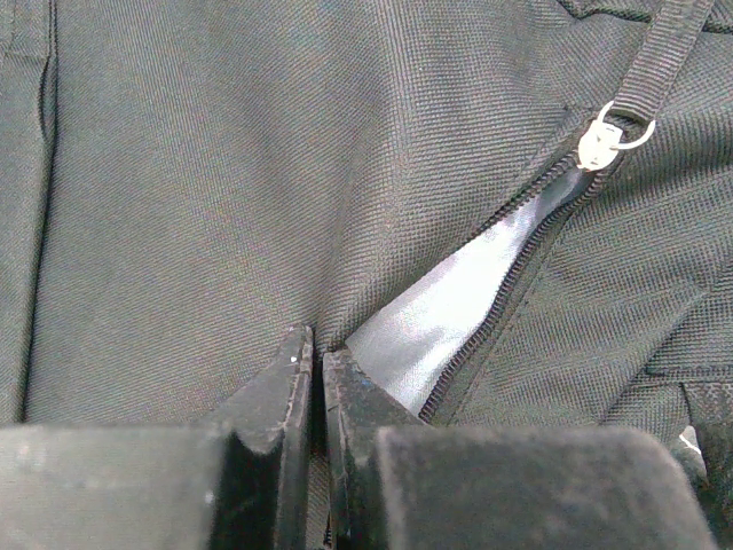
- Of the surface at (71, 306) and the surface at (418, 413), which one is farther from the camera?
- The surface at (71, 306).
- What's the camera's distance to the surface at (135, 350)? Roughly is fine. Write numbers in words.
- Eighteen centimetres.
- What's the depth to the surface at (669, 504)? Roughly is fine. Write numbers in words.
- Three centimetres.
- Please tell me whether the surface at (288, 128) or the surface at (466, 165) is farther from the camera.
- The surface at (288, 128).
